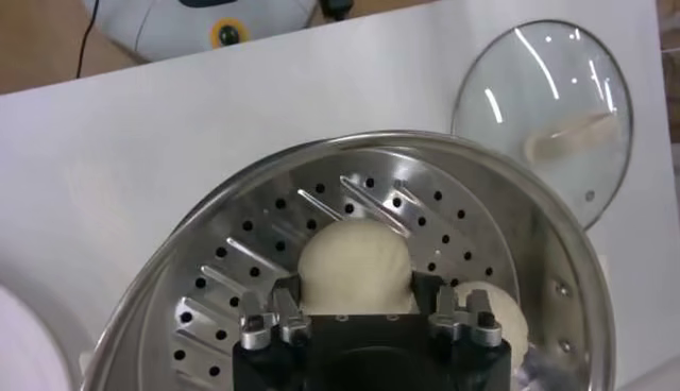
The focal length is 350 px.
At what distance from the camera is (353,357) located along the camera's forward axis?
5.33 inches

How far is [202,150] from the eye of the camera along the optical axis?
35.1cm

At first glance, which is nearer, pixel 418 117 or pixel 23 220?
pixel 23 220

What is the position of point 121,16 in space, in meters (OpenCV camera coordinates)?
(-0.489, -0.410, 0.766)

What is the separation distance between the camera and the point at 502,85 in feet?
1.452

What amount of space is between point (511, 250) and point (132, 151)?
351 mm

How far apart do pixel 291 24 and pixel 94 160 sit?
0.646 metres

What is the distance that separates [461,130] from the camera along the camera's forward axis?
0.429 meters

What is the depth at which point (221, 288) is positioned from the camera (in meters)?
0.222

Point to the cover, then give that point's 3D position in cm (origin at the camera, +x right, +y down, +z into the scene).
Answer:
(542, 107), at (26.3, -12.4, 45.8)

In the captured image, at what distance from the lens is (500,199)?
9.78 inches

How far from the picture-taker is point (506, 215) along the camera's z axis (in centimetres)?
25.5

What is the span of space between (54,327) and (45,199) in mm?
123

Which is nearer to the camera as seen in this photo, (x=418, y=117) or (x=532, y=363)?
(x=532, y=363)

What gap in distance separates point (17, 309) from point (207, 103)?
0.804 feet

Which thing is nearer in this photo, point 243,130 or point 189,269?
point 189,269

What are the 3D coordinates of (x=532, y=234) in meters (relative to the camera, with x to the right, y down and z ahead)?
(0.131, 0.022, 0.241)

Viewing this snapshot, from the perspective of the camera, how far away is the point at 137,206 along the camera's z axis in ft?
1.113
